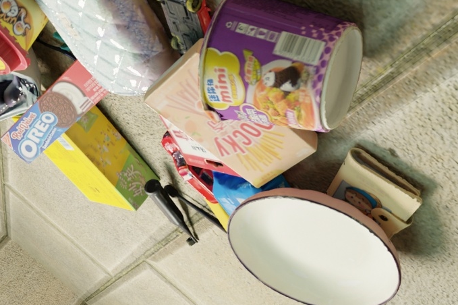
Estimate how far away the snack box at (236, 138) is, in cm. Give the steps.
Edge pixels: (170, 68), (292, 166)
Real size ≈ 15.4 cm
Apparent size = √((292 - 170)² + (166 - 68)²) = 156 px
Focal length ≈ 620 px
Distance = focal length × real size / apparent size = 620 × 15.4 / 156 = 61.2 cm
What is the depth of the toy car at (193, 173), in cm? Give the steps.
Edge pixels: (165, 132), (217, 203)
Real size ≈ 11.4 cm
Apparent size = √((217 - 165)² + (203 - 132)²) = 88 px
Distance = focal length × real size / apparent size = 620 × 11.4 / 88 = 80.3 cm
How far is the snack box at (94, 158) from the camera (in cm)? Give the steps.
Edge pixels: (67, 129), (141, 204)
Real size ≈ 16.9 cm
Apparent size = √((141 - 67)² + (204 - 129)²) = 105 px
Distance = focal length × real size / apparent size = 620 × 16.9 / 105 = 99.8 cm
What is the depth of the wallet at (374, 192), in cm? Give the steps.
Edge pixels: (339, 167), (412, 219)
Real size ≈ 9.0 cm
Apparent size = √((412 - 339)² + (219 - 167)²) = 90 px
Distance = focal length × real size / apparent size = 620 × 9.0 / 90 = 62.0 cm
